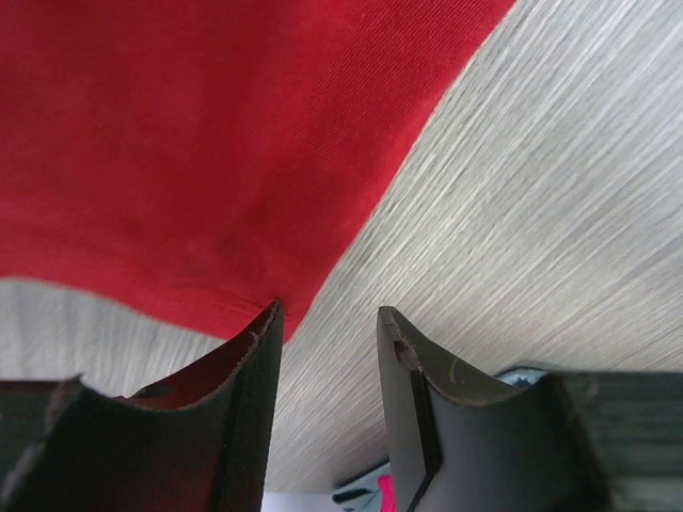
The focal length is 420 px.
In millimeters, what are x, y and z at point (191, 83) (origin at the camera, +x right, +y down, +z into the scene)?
(-38, -44, 105)

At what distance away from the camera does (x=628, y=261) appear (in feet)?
0.58

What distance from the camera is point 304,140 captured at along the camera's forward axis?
0.392 ft

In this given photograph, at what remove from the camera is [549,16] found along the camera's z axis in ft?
0.34

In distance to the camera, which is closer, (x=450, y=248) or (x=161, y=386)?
(x=161, y=386)

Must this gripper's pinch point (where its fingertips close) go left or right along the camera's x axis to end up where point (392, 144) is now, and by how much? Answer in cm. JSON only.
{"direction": "right", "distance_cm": 1.8}

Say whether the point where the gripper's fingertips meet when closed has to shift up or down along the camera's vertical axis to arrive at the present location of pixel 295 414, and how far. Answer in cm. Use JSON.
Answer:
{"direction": "down", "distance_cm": 7.4}

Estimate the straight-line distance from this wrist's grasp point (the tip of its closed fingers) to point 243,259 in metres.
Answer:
0.04

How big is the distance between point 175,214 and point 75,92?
43 millimetres

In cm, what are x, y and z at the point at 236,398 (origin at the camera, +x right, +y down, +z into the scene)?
(-1.9, 2.5, 7.4)

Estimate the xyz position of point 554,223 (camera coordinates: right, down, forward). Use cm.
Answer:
(7.9, -1.3, 15.5)

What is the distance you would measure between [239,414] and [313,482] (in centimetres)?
30.5

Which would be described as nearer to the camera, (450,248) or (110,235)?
(110,235)

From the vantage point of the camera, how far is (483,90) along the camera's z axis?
114 millimetres

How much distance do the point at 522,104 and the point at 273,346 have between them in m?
0.10

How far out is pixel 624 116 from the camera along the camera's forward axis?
125 millimetres

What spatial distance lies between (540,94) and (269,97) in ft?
0.25

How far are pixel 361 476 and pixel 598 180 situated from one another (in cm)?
28.4

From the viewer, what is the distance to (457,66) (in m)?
0.11

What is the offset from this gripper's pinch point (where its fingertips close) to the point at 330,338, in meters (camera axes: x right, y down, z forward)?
(-0.002, 0.019, 0.044)

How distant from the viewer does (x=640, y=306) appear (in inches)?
7.98

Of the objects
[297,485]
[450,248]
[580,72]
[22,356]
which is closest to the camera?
[580,72]

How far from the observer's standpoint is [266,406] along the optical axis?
10.7 cm

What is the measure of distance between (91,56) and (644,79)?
5.74 inches

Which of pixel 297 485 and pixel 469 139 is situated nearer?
pixel 469 139

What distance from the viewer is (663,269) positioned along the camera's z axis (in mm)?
182

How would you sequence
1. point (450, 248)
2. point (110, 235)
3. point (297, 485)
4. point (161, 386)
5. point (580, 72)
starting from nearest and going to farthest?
1. point (161, 386)
2. point (580, 72)
3. point (110, 235)
4. point (450, 248)
5. point (297, 485)
